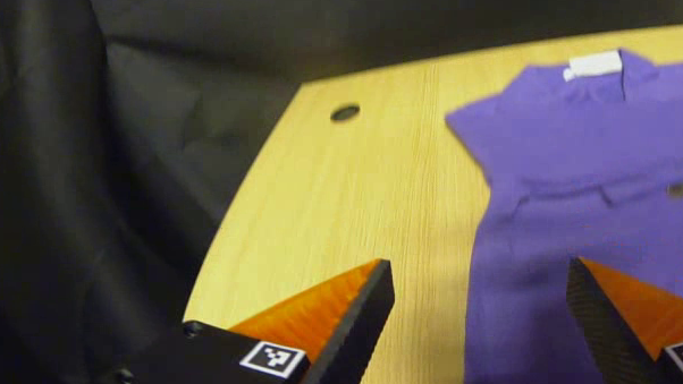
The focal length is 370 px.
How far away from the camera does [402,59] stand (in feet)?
2.180

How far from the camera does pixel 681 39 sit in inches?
15.16

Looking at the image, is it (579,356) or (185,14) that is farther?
(185,14)

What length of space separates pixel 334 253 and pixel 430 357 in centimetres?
16.3

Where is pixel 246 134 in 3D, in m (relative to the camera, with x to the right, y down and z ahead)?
(-0.251, -0.153, 0.917)

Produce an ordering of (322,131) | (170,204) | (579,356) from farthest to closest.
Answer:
1. (170,204)
2. (322,131)
3. (579,356)

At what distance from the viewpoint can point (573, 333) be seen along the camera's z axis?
0.687 ft

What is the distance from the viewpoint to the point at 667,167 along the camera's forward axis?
0.253 meters

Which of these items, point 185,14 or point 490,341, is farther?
point 185,14

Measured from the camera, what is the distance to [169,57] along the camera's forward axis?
2.586ft

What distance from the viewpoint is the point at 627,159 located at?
0.288 meters

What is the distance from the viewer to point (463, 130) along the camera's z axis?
44.5cm

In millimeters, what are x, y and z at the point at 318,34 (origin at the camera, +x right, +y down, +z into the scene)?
(-64, -342, 660)

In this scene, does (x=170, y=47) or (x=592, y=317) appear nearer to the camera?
(x=592, y=317)

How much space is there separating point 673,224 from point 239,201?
0.545 metres

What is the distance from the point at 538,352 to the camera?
0.704 feet

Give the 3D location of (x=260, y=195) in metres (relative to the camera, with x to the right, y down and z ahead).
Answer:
(-0.122, 0.010, 0.537)

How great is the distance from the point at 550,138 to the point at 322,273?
310 mm

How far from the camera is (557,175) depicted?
32.1 centimetres

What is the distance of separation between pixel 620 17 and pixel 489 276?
1.963ft

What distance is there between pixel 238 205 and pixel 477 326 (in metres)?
0.390

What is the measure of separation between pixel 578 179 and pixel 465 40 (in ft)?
1.384

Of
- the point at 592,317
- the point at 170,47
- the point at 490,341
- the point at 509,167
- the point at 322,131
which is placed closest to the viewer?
the point at 592,317
